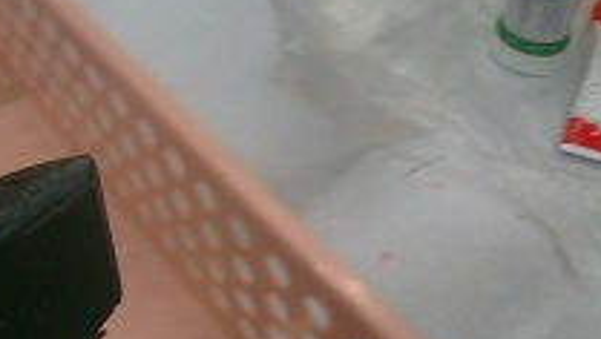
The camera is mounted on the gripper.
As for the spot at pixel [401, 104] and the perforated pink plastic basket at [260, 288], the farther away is the spot at pixel [401, 104].
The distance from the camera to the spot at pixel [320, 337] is 14.6 cm.
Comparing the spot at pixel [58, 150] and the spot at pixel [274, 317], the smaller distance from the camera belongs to the spot at pixel [274, 317].
